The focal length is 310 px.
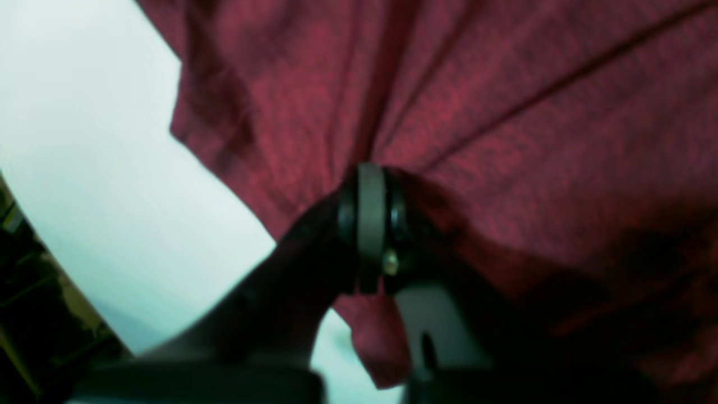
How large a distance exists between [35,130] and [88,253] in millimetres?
95

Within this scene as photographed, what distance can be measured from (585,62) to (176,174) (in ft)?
0.55

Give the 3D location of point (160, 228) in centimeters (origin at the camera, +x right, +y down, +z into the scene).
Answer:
(-11.9, 1.4, 17.6)

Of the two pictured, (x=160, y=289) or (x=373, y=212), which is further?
(x=160, y=289)

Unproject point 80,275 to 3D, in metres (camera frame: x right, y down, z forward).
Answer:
(-0.241, 0.060, 0.254)

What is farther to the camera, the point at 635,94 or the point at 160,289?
the point at 160,289

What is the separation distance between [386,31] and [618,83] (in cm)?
6.6

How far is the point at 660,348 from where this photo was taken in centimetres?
10.1

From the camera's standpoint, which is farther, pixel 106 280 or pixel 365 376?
pixel 106 280

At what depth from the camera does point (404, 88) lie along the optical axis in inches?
4.02

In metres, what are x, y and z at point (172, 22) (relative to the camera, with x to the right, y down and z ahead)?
(-0.074, -0.070, 0.115)

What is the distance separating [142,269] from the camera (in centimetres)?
20.6

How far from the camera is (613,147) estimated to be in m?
0.09

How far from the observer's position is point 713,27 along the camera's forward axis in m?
0.07

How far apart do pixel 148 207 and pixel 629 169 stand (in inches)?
8.49

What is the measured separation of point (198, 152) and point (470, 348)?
136mm

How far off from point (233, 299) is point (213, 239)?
0.373 feet

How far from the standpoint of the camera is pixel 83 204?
7.87 inches

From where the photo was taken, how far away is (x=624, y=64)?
79mm

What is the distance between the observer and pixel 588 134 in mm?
88

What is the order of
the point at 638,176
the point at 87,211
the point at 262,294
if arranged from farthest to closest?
the point at 87,211
the point at 638,176
the point at 262,294

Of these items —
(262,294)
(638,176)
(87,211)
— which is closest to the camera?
(262,294)

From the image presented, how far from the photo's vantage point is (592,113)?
0.282 feet
